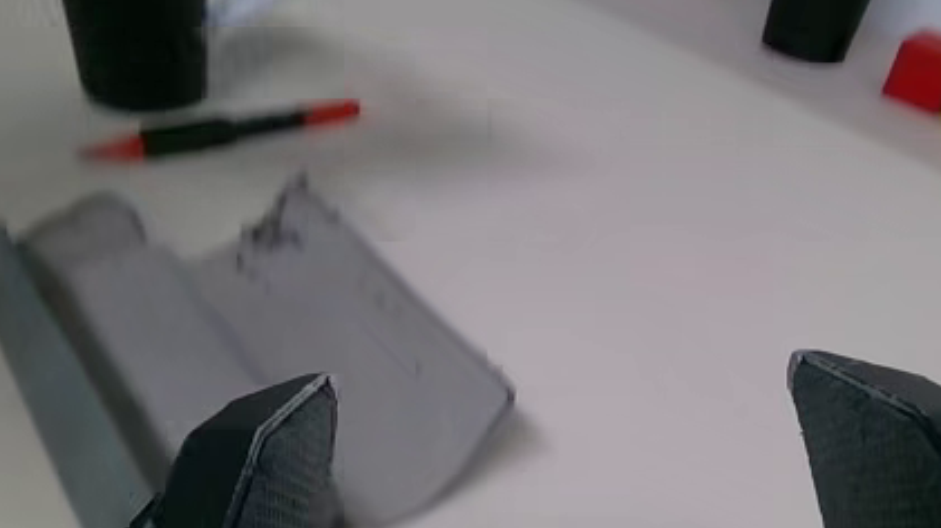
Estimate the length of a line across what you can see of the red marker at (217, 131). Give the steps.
Physical span ≈ 13.3 cm
Edges: (84, 154), (359, 108)
Apparent span = √((359 - 84)² + (154 - 108)²) = 279 px
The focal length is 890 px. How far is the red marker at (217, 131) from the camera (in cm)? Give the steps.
Depth = focal length · physical span / apparent span = 890 · 13.3 / 279 = 42.4 cm
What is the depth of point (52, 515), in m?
0.236
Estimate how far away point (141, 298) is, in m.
0.297
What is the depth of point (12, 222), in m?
0.340
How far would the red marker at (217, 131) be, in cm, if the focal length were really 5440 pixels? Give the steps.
Depth = focal length · physical span / apparent span = 5440 · 13.3 / 279 = 259.3 cm
